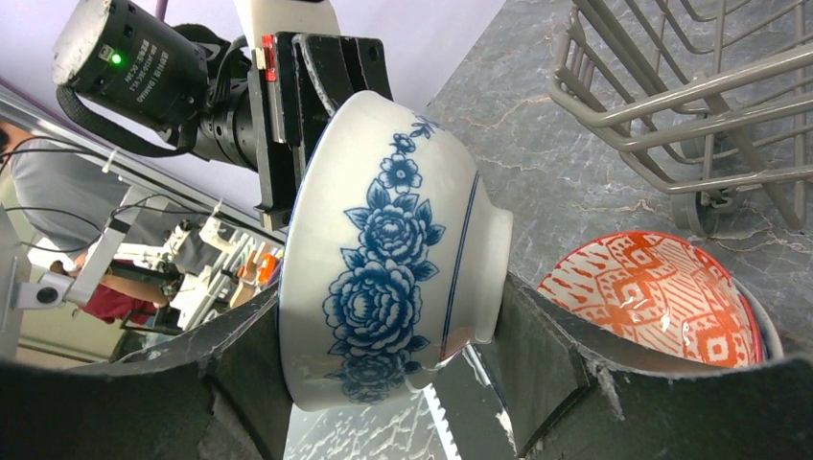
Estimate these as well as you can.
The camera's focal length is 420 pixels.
<question>distance gripper fingertips→the bowl at 399,241 (mm)?</question>
<answer>43</answer>
